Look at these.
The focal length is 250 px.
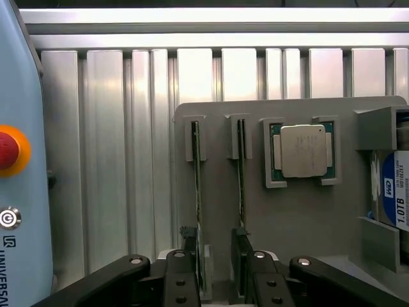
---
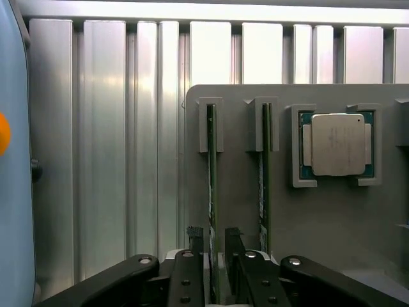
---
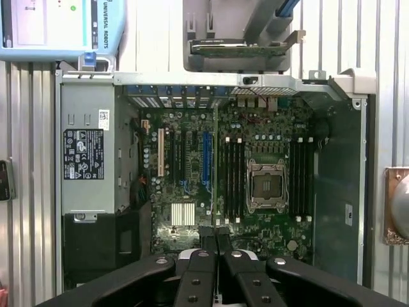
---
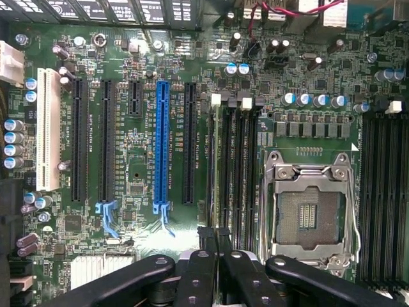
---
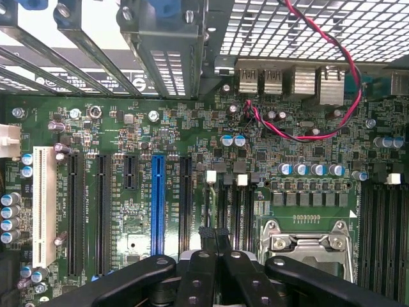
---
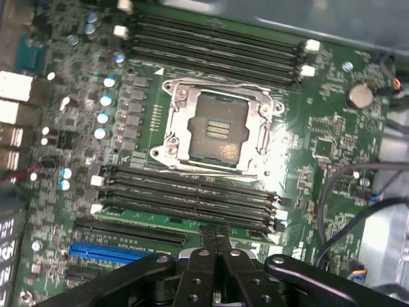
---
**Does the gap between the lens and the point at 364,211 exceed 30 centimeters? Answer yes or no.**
No

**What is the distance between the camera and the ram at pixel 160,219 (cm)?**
19.6 centimeters

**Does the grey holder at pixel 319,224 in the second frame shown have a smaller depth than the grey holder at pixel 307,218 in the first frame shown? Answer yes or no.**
Yes

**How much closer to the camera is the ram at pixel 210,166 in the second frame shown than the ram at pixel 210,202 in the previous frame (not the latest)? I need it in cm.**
2.6 centimeters

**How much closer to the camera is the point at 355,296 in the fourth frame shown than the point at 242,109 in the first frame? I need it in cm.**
14.1 centimeters

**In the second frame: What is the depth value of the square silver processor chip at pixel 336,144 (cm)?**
17.2 centimeters

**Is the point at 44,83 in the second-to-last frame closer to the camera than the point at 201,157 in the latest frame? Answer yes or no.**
Yes

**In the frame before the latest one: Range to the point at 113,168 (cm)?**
19.0 centimeters

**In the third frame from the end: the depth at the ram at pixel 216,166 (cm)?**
19.4 centimeters

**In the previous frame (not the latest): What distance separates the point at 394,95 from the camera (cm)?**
17.6 centimeters

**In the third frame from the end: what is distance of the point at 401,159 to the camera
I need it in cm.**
20.2 centimeters

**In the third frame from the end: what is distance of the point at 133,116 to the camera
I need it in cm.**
19.2 centimeters

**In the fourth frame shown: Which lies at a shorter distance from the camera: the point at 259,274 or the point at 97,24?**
The point at 259,274

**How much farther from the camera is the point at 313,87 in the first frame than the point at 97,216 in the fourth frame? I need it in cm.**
3.7 centimeters

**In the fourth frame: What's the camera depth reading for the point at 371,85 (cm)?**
20.2 centimeters

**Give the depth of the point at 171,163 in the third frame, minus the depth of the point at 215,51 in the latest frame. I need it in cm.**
26.0 centimeters

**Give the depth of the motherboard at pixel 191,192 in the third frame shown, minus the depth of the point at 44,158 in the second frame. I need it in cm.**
28.0 centimeters

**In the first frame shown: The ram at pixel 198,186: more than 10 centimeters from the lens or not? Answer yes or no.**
Yes

